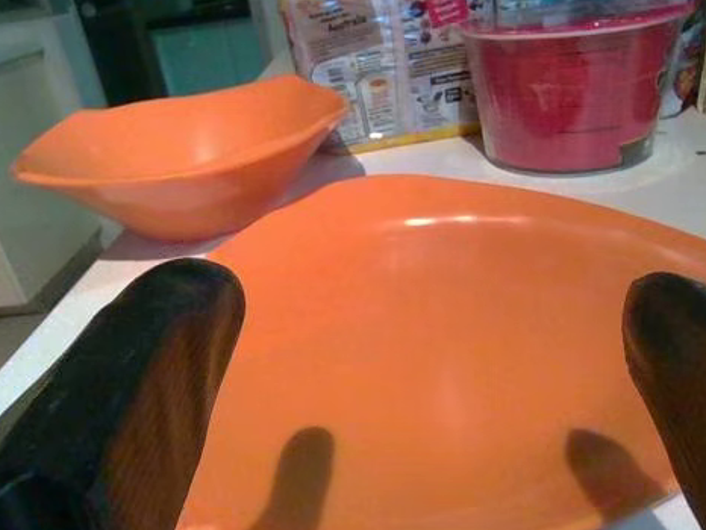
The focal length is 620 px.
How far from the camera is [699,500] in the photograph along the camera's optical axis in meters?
0.08

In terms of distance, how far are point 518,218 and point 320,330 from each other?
0.378 ft

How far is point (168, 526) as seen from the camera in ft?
0.26

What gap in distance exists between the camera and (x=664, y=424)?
3.59 inches

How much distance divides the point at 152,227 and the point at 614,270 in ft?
0.76

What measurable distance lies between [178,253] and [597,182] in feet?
0.79

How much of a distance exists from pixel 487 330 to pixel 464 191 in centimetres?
11.2

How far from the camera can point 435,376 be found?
21.6 cm

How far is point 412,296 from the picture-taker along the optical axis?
0.867 feet

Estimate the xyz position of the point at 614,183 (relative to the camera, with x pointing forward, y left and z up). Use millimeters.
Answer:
(339, -148, 46)

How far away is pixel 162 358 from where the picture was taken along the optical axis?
0.07 metres

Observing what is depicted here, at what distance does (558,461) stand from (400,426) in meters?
0.05

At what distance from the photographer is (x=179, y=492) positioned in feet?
0.27

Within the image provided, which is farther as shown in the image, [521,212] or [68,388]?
[521,212]

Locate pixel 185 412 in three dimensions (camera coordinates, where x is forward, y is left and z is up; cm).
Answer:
(8.2, 2.2, -1.9)

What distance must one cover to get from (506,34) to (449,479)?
24.4 centimetres

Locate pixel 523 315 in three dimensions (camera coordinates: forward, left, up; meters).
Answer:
(0.236, -0.066, -0.020)

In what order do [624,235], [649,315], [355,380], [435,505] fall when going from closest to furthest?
[649,315], [435,505], [355,380], [624,235]

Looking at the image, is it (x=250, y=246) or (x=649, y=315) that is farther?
(x=250, y=246)

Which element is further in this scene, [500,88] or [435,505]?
[500,88]

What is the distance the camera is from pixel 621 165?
1.152 feet

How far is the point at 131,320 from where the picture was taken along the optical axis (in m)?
0.08

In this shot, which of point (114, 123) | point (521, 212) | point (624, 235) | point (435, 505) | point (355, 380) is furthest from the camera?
point (114, 123)
